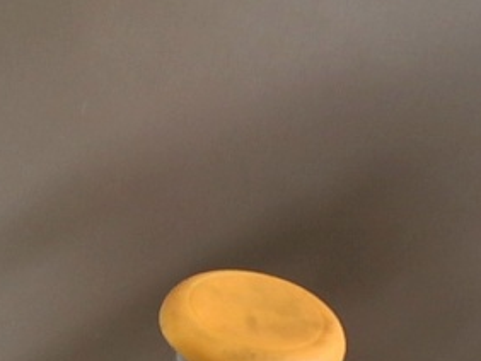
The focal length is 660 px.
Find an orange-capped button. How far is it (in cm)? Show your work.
Location: (251, 329)
Endpoints: (161, 315), (344, 345)
Apparent size = √((344 - 161)² + (345 - 315)²) = 185 px
Actual size ≈ 3.8 cm
Distance = focal length × actual size / apparent size = 660 × 3.8 / 185 = 13.6 cm
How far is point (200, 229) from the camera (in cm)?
45.1
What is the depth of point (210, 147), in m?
0.436
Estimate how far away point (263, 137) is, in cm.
43.0
